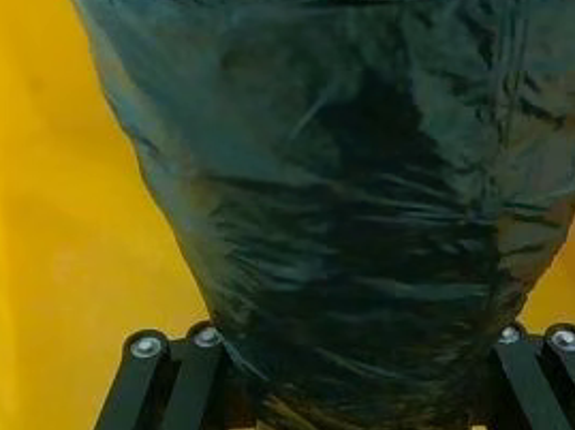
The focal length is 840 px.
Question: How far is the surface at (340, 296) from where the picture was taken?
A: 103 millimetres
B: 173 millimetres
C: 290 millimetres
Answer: A

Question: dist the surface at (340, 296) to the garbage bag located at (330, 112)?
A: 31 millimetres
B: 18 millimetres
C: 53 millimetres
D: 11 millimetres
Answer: A

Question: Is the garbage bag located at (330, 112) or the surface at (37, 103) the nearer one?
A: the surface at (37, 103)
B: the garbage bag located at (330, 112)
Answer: B

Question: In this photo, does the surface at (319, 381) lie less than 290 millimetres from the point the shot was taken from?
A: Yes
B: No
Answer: A

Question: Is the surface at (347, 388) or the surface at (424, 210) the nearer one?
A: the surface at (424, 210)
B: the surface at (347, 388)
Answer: A

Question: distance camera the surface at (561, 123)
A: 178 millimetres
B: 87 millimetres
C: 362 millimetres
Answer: B

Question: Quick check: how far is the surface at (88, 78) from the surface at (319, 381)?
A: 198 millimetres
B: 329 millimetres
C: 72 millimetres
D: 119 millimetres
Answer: A

